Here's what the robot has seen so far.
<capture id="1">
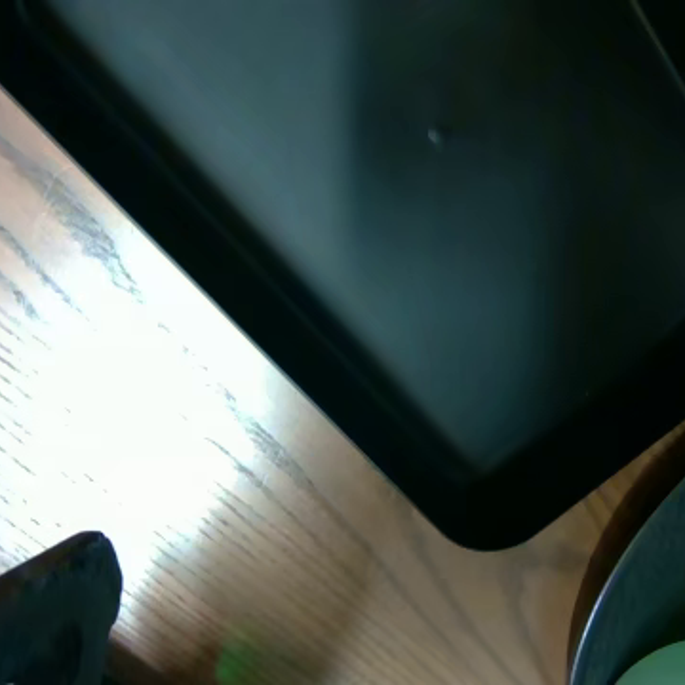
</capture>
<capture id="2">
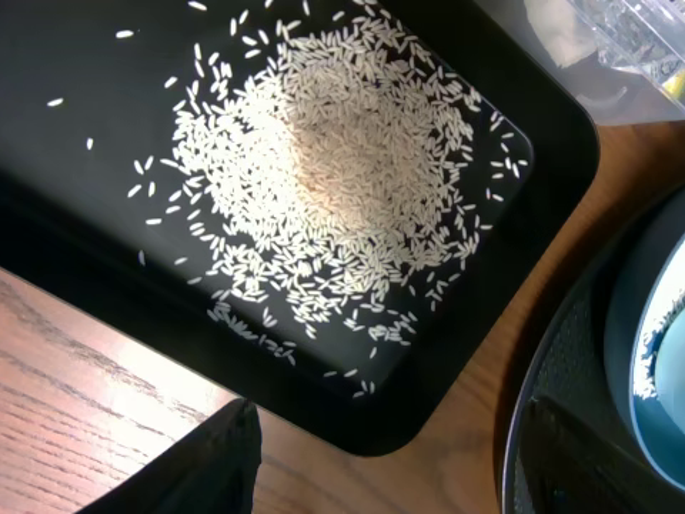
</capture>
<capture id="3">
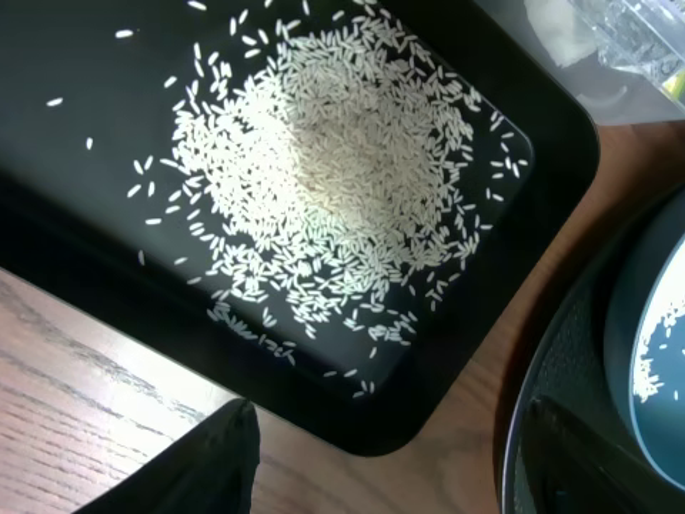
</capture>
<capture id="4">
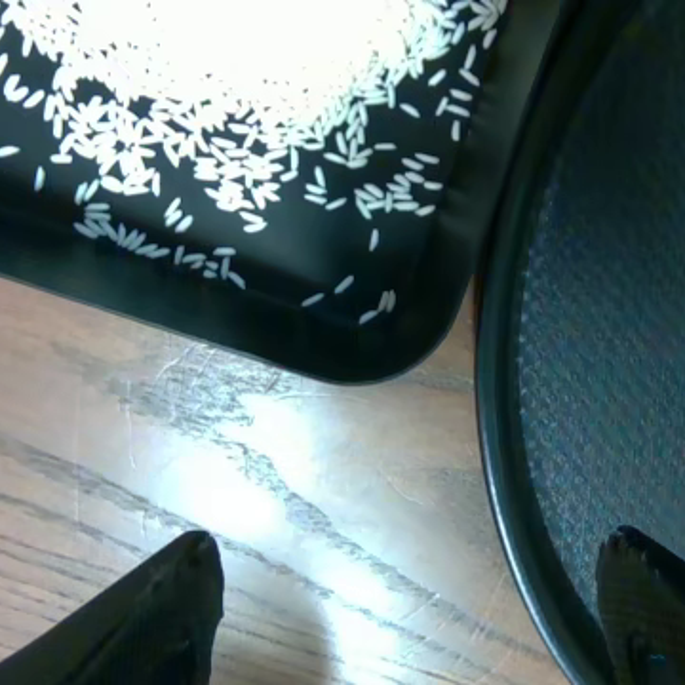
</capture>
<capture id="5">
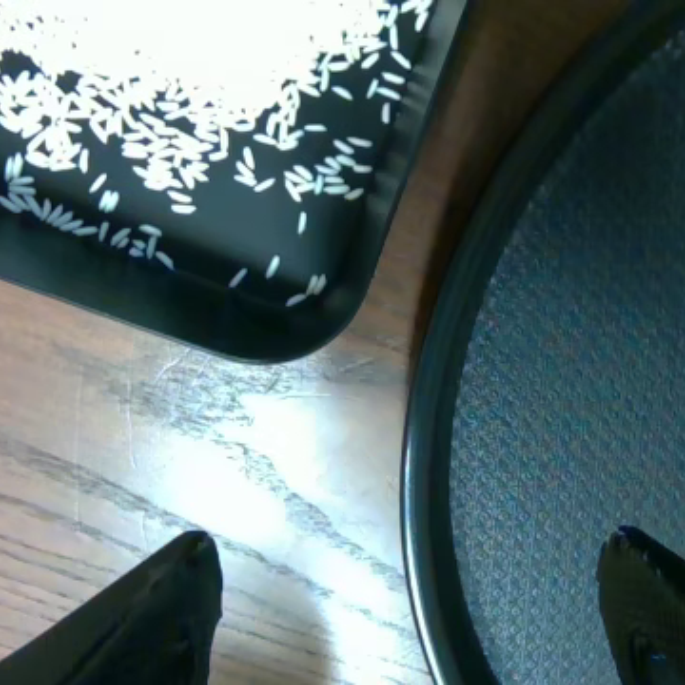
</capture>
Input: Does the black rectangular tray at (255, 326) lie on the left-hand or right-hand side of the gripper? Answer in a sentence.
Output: To grasp the black rectangular tray at (255, 326), the jaws have to slide left.
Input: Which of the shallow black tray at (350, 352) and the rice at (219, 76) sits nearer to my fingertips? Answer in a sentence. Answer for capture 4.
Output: Relative to the fingertips, the closer of the shallow black tray at (350, 352) and the rice at (219, 76) is the shallow black tray.
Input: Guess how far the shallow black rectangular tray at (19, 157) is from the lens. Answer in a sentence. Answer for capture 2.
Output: The camera depth at the shallow black rectangular tray at (19, 157) is 19.5 cm.
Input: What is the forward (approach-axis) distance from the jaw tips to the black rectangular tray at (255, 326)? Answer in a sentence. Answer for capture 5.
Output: The approach-axis offset between the TCP and the black rectangular tray at (255, 326) is 9.1 cm.
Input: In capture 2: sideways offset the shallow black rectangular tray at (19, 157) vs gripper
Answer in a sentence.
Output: Compared with the fingertips, the shallow black rectangular tray at (19, 157) sits off to the side by 15.8 cm left.
